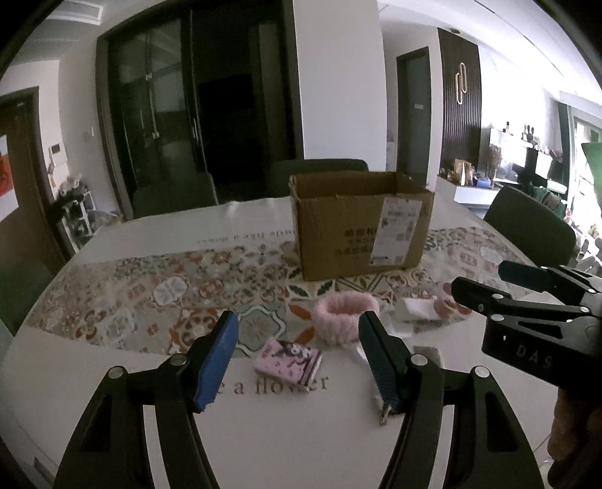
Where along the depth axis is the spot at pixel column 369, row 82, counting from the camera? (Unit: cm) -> 117.2
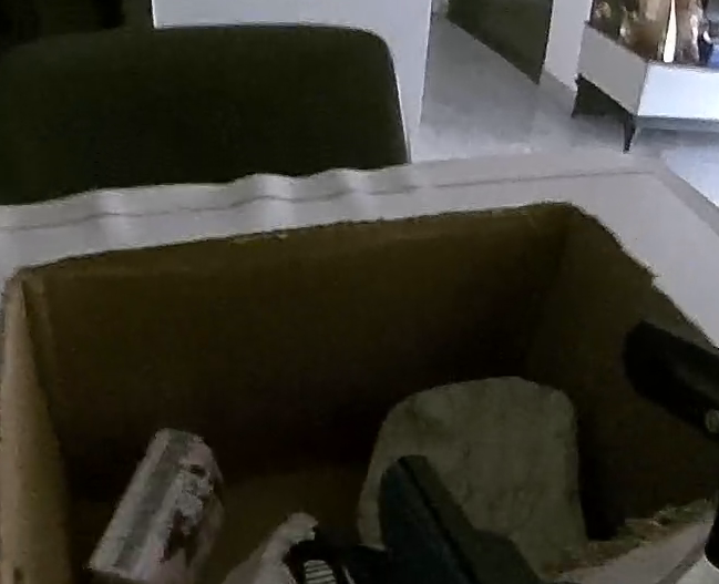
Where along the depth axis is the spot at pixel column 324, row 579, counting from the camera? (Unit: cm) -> 25.6
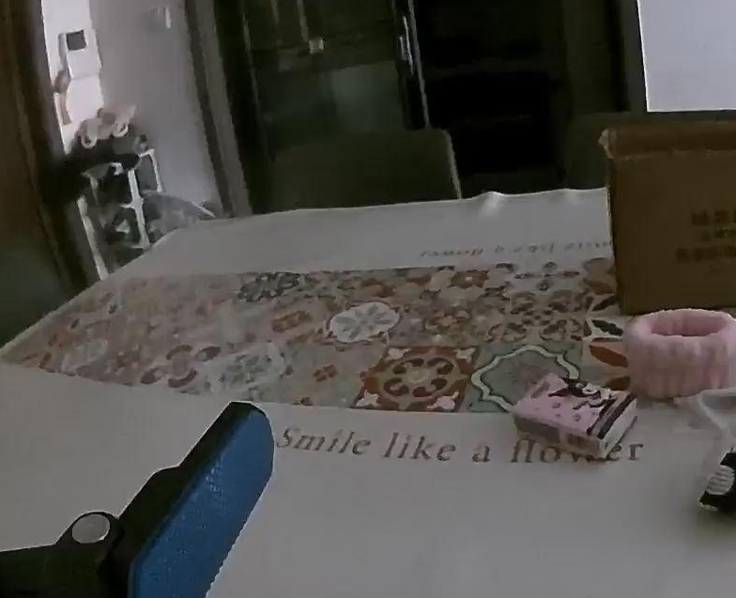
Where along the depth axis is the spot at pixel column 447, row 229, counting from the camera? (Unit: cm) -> 83.1
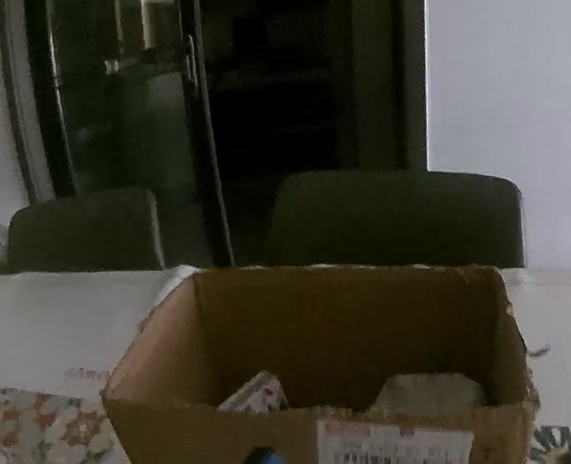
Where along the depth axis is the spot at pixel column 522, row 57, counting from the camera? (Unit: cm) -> 121.4
